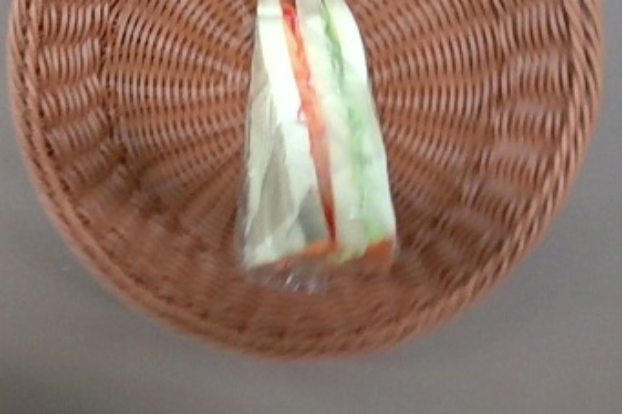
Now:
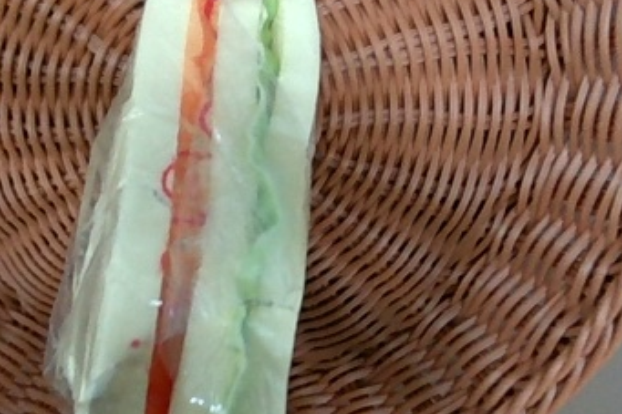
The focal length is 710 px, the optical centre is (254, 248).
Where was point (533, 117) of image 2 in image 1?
[496, 44]
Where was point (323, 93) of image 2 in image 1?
[367, 60]
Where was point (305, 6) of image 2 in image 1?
[345, 13]
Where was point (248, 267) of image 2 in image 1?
[354, 146]
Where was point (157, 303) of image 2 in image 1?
[314, 170]
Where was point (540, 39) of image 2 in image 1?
out of view
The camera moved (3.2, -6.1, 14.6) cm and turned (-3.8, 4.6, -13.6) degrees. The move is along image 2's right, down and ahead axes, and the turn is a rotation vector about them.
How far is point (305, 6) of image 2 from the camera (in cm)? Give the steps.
Match in image 1: (345, 13)
Lens distortion: small
With the camera's turn undone = (345, 13) rotated by (3.8, -4.6, 13.6) degrees = (348, -15)
Parallax in x = 348 - 305 = 43 px
Pixels from centre = 348 - 254 = 94 px
Depth = (focal length * move right - pixels from centre * move ahead) / parallax = (710 * 3.2 - 94 * 14.6) / 43 = (2272 - 1372.4) / 43 = 899.6 / 43 = 20.9 cm
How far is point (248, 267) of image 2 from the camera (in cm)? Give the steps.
Match in image 1: (354, 146)
Lens distortion: small
With the camera's turn undone = (354, 146) rotated by (3.8, -4.6, 13.6) degrees = (324, 119)
Parallax in y = 119 - 267 = -148 px
Pixels from centre = 119 - 248 = -129 px
Depth = (focal length * move down - pixels from centre * move ahead) / parallax = (710 * (-6.1) - (-129) * 14.6) / (-148) = (-4331 - (-1883.4)) / (-148) = -2447.6 / (-148) = 16.5 cm
